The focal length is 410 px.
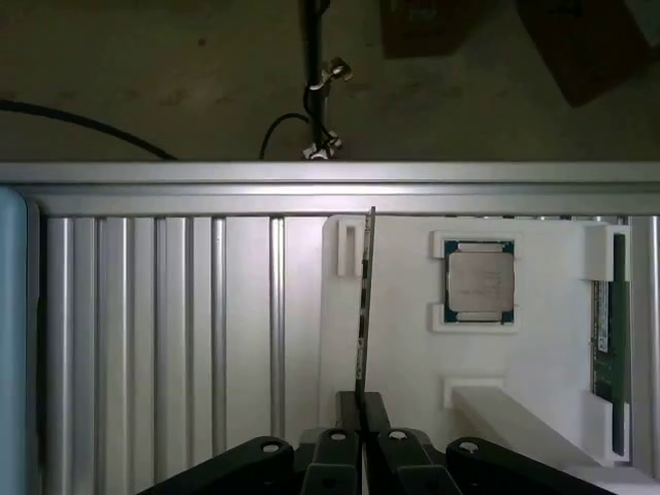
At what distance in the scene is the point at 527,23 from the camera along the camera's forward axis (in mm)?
1172

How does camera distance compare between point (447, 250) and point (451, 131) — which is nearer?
point (447, 250)

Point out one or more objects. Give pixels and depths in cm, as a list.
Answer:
- white tray [401,362]: 26.5 cm

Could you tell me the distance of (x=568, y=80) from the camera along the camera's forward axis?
1130mm

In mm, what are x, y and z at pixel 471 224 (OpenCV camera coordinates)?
(94, -19, 268)

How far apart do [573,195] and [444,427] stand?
18.1 cm

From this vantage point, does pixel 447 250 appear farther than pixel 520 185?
No

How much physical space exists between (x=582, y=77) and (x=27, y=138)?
1.536 meters

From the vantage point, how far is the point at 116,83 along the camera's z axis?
113.3 cm

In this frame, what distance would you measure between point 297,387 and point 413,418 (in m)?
0.078

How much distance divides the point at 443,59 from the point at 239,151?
0.644 m

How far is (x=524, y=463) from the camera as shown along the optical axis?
0.301ft

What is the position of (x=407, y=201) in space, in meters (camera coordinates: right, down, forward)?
(0.053, -0.034, 0.275)

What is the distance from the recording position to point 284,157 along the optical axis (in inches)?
44.22

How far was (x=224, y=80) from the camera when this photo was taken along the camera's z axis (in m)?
1.139

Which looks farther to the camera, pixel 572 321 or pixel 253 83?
pixel 253 83

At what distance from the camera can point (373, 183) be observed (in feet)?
0.913

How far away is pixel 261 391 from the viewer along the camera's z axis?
10.72 inches
